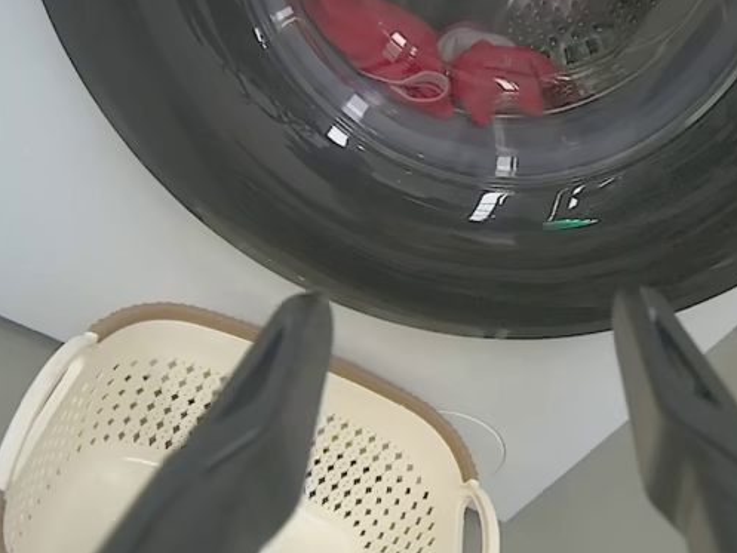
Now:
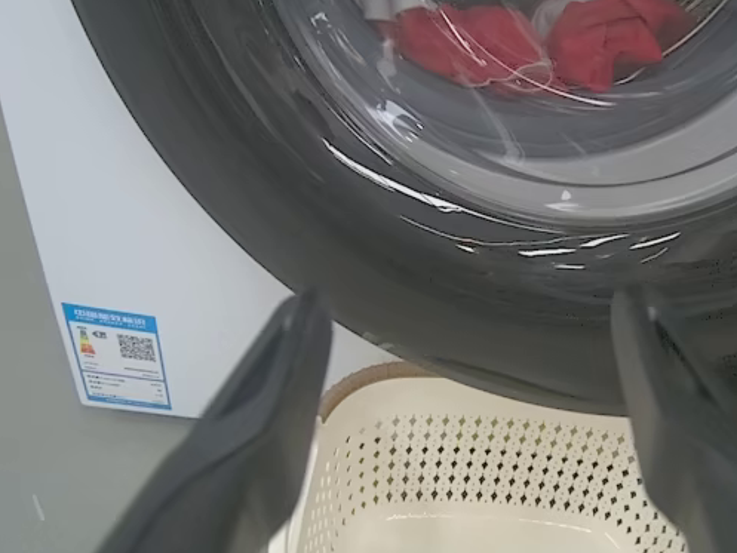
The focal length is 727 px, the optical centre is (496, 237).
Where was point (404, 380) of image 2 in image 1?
[196, 326]
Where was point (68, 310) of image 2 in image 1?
out of view
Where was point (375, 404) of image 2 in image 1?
[159, 341]
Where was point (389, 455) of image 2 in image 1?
[152, 396]
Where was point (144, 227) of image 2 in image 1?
out of view
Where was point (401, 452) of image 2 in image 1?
[165, 397]
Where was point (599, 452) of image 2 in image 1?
[361, 453]
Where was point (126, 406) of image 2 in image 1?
out of view
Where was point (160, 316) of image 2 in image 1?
out of view
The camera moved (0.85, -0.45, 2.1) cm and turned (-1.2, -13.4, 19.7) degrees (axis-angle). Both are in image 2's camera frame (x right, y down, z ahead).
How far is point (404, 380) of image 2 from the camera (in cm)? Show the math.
In image 1: (196, 326)
Lens distortion: small
With the camera's turn undone = (196, 326) rotated by (1.2, 13.4, -19.7) degrees = (419, 368)
Disparity in x = 419 − 404 = 15 px
Pixels from centre = 419 − 496 = -77 px
Depth = (focal length × move right − pixels from centre × move ahead) ÷ disparity = (727 × 0.85 − (-77) × 2.1) ÷ 15 = (617.95 − (-161.7)) ÷ 15 = 779.65 ÷ 15 = 52.0 cm
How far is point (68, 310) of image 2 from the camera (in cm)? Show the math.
In image 1: out of view, so can't triangulate
Estimated depth ≈ 50.4 cm
